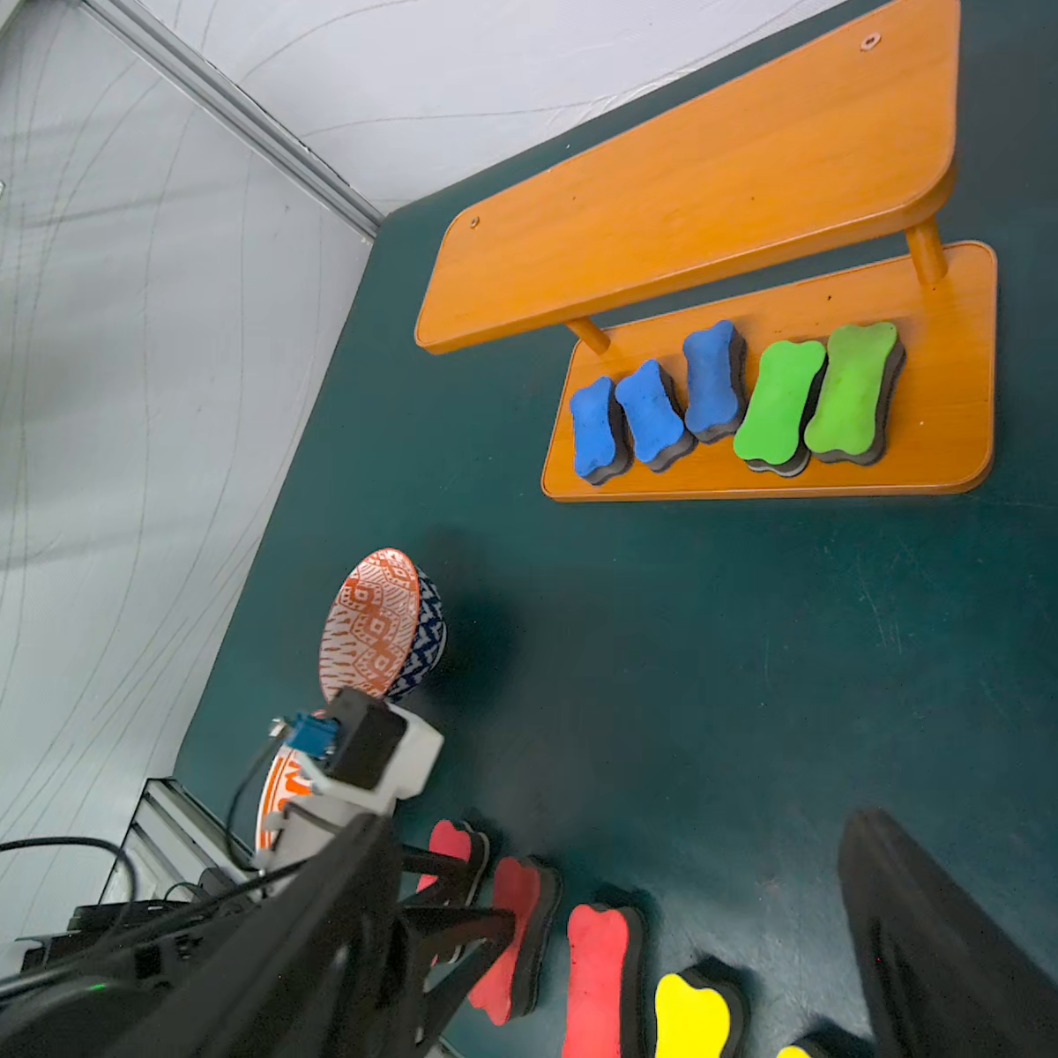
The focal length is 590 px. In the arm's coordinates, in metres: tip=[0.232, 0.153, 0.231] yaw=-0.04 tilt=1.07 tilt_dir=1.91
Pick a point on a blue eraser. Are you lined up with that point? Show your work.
Blue eraser: pixel (711, 346)
Where the gripper would land if lowered vertically: (896, 867)
Error right in the image ≈ -0.043 m
Error up in the image ≈ 0.270 m
Image right, in the arm's axes = (cos(yaw), sin(yaw)) = (cos(-0.04), sin(-0.04)) = (0.999, -0.040)
Image up, in the arm's axes = (-sin(yaw), cos(yaw)) = (0.040, 0.999)
Move = error right × image right + error up × image up = -0.043 × (0.999, -0.040) + 0.270 × (0.040, 0.999) = (-0.032, 0.271) m
New position = tip + move = (0.232, 0.153) + (-0.032, 0.271) = (0.200, 0.424) m
Length of the move = √((-0.032)² + 0.271²) = 0.273 m
Lined up (within 0.02 m)? 0.273 ≥ 0.02, so no
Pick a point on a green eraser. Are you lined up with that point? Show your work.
Green eraser: pixel (864, 350)
Where the gripper would land if lowered vertically: (896, 867)
Error right in the image ≈ 0.039 m (measured parallel to the ground, though from here the point appears left of the landing spot)
Error up in the image ≈ 0.228 m
Image right, in the arm's axes = (cos(yaw), sin(yaw)) = (cos(-0.04), sin(-0.04)) = (0.999, -0.040)
Image up, in the arm's axes = (-sin(yaw), cos(yaw)) = (0.040, 0.999)
Move = error right × image right + error up × image up = 0.039 × (0.999, -0.040) + 0.228 × (0.040, 0.999) = (0.048, 0.226) m
New position = tip + move = (0.232, 0.153) + (0.048, 0.226) = (0.280, 0.379) m
Length of the move = √(0.048² + 0.226²) = 0.231 m
Lined up (within 0.02 m)? 0.231 ≥ 0.02, so no
